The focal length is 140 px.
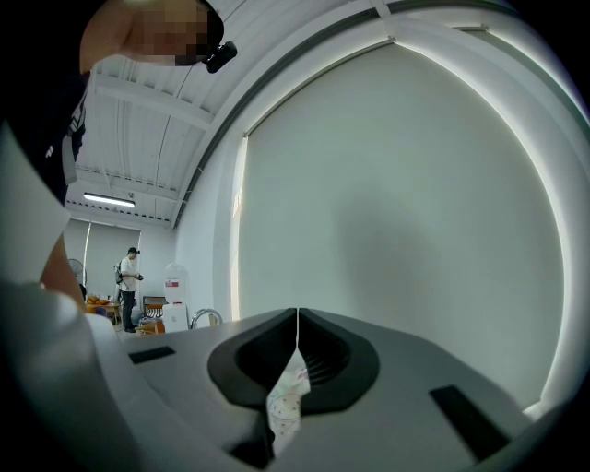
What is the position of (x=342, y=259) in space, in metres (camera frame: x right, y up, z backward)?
(0.167, -0.084, -0.485)

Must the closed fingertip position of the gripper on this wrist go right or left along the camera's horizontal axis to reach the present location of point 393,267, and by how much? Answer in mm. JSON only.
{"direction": "right", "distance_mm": 307}

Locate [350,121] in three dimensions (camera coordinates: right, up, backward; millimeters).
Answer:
(265, 560, -538)

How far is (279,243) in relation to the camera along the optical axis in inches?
27.38

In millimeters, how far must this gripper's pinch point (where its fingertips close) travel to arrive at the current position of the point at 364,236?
421

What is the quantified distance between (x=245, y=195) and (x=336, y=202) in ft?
2.436

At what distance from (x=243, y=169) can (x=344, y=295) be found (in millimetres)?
1234

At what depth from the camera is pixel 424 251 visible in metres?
0.324

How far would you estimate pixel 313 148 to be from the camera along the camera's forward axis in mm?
656

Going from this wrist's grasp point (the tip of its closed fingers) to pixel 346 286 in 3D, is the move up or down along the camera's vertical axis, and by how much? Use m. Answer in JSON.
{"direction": "down", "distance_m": 0.123}

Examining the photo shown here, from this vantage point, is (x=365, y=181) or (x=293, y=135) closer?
(x=365, y=181)

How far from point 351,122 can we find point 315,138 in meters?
0.206

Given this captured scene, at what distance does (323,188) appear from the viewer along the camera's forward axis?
0.584 m

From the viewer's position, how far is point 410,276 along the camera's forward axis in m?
0.339

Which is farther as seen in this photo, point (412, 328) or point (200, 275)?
point (200, 275)

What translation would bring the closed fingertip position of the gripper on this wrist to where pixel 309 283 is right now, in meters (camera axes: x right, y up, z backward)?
(0.060, -0.141, -0.447)

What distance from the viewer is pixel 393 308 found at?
1.153 ft

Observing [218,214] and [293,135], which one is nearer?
[293,135]

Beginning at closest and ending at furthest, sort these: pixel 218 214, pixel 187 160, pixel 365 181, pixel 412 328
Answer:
pixel 412 328 → pixel 365 181 → pixel 218 214 → pixel 187 160

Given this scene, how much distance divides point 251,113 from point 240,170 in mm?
594

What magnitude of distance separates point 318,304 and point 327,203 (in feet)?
1.349

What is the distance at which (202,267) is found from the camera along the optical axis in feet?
3.118

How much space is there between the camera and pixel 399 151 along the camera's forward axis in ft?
1.297

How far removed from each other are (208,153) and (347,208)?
2035 millimetres

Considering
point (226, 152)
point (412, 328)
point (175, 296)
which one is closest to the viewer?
point (412, 328)

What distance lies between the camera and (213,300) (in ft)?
2.458

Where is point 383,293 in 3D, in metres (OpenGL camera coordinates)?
(0.276, -0.181, -0.378)
